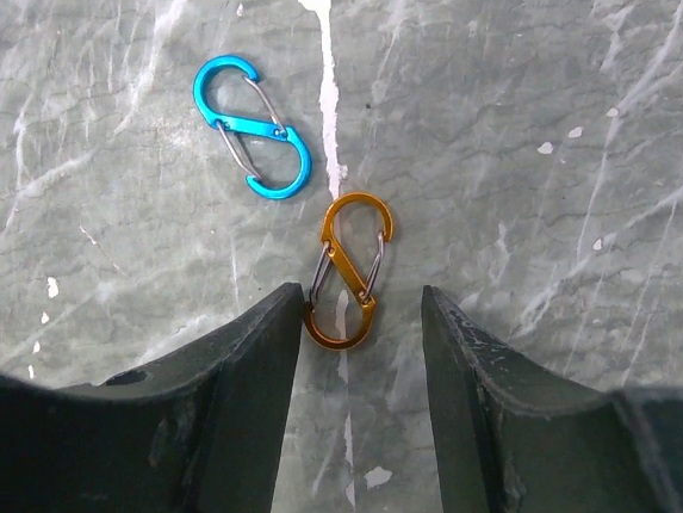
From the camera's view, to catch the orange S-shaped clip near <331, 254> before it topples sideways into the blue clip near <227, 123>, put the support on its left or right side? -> left
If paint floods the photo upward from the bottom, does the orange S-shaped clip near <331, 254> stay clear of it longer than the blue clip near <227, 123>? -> no
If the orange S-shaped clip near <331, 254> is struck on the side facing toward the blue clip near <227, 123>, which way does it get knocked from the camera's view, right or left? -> right
